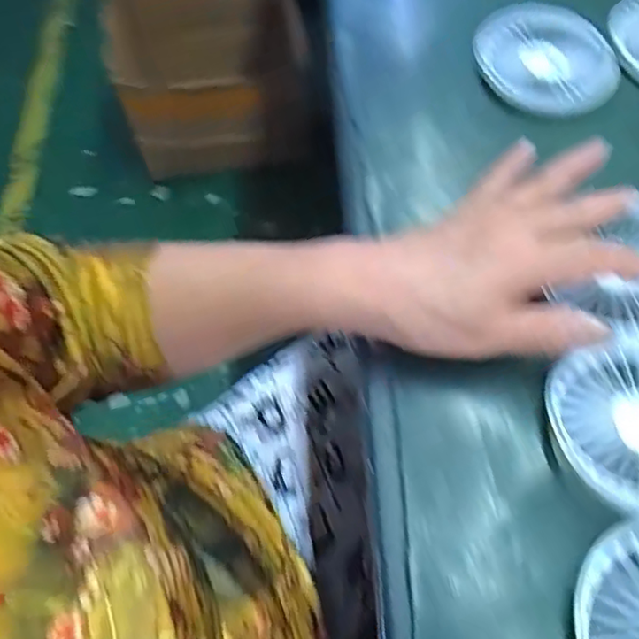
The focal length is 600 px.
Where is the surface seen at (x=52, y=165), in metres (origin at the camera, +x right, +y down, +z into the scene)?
(-0.525, -0.308, 1.218)

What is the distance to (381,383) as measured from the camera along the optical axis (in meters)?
0.313

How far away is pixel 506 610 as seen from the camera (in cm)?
27.1

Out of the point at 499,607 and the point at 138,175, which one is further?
the point at 138,175

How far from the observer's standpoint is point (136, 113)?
1018mm

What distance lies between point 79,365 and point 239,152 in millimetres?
973

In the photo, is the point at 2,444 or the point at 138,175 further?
the point at 138,175

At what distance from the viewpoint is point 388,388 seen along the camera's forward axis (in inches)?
12.24

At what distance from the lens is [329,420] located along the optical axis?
48.0 cm

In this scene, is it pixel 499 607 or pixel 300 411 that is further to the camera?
pixel 300 411

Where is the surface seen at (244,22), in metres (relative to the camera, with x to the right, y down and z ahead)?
(-0.154, -0.614, 1.216)

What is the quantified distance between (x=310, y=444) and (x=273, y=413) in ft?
0.122

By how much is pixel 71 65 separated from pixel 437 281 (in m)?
1.297

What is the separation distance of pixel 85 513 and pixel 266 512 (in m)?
0.231

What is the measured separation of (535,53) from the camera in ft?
1.298

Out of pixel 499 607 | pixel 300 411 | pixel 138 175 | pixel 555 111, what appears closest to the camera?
pixel 499 607

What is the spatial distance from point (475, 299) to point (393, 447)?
0.083 m

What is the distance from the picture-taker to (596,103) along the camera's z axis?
37.0cm

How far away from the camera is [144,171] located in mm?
1234

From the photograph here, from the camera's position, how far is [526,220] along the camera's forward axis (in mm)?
287

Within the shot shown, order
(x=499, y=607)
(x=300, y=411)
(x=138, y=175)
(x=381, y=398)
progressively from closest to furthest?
(x=499, y=607)
(x=381, y=398)
(x=300, y=411)
(x=138, y=175)

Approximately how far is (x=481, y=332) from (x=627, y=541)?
4.28 inches

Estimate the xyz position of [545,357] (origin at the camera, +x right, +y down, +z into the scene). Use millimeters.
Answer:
(114, 19, 296)
